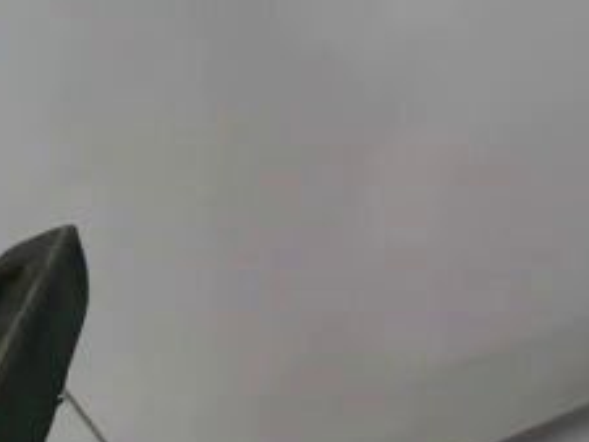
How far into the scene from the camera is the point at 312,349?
417 millimetres

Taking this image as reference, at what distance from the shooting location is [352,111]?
31.1 cm

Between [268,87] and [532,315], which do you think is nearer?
[268,87]

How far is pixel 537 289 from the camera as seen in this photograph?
0.461 meters

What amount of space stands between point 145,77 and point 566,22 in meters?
0.159

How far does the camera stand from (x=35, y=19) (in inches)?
9.50

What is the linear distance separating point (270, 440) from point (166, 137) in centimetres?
23.6

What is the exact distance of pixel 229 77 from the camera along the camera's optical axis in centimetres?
28.0

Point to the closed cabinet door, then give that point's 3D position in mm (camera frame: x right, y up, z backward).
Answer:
(370, 121), at (28, 36, -319)

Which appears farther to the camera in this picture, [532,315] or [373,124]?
[532,315]

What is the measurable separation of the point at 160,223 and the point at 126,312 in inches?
1.94

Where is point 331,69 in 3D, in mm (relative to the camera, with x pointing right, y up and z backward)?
(13, 51, -294)

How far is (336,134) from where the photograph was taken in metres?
0.317

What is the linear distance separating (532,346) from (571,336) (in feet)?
0.103

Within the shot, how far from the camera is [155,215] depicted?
312 mm

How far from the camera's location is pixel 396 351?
1.482 ft

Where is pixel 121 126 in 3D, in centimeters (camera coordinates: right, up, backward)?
(-5.4, 2.9, -27.8)
